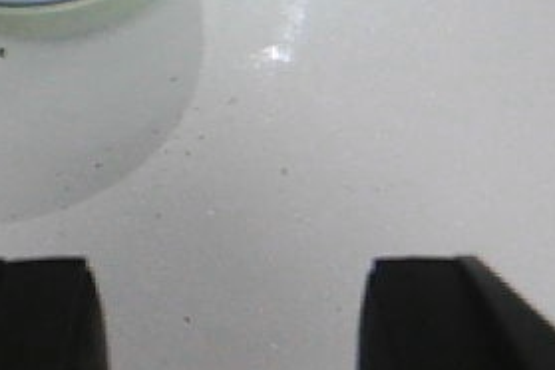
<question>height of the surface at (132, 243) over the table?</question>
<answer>0.0 centimeters</answer>
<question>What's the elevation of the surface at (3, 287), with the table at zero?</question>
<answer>22.3 centimeters</answer>
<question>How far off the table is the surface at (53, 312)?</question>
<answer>22.6 centimeters</answer>
